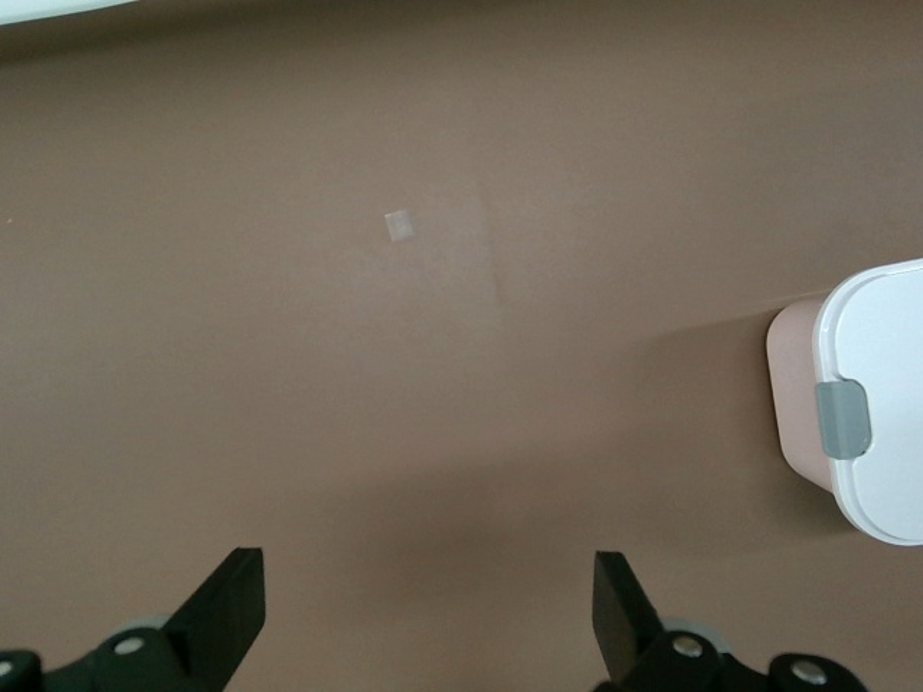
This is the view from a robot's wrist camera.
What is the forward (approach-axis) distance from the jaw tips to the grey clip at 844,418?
about 0.288 meters

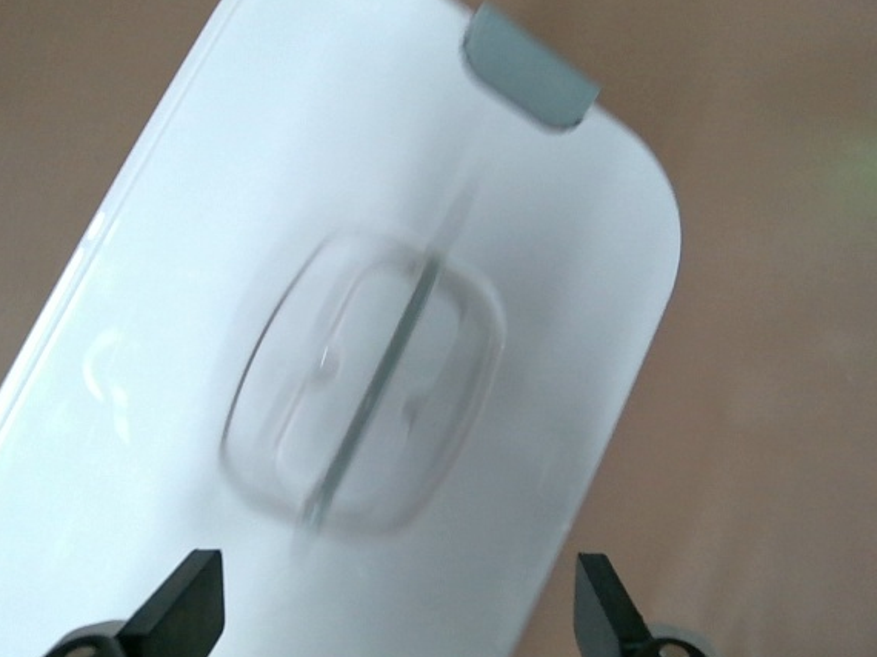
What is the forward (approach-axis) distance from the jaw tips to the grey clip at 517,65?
about 0.115 meters

